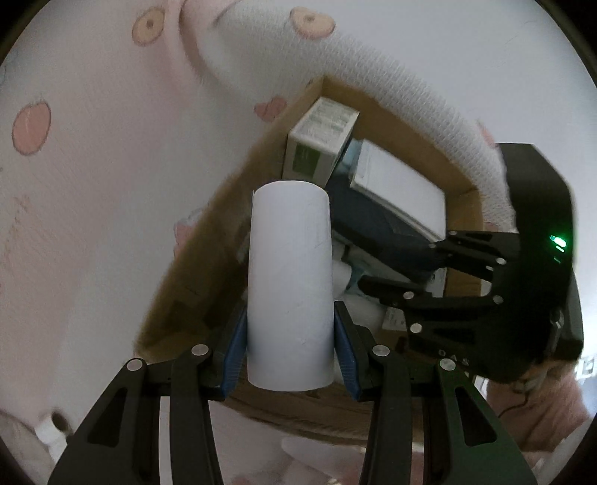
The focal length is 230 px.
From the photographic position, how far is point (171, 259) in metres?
0.275

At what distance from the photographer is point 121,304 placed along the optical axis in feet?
0.780

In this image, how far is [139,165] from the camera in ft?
0.834

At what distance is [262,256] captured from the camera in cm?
10.9

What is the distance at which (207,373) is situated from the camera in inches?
2.61

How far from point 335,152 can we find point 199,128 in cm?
23.4

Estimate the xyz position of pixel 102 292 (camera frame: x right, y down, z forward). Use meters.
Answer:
(-0.265, 0.059, 0.229)

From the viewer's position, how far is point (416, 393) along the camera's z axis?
0.200ft

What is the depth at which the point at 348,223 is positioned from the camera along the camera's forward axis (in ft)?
0.690

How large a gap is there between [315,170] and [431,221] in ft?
0.462

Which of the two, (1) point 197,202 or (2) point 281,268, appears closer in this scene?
(2) point 281,268

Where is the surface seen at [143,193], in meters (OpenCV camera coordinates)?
(-0.216, -0.078, 0.267)

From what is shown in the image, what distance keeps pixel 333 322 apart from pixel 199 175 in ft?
0.958

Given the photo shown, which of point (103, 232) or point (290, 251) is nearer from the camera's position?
point (290, 251)

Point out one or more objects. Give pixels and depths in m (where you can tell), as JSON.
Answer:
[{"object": "cardboard box", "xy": [463, 198]}, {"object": "white paper roll", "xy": [290, 284], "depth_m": 0.100}]

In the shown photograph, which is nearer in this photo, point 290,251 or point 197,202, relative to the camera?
point 290,251

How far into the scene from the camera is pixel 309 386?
8.8 centimetres

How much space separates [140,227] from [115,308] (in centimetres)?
11.8
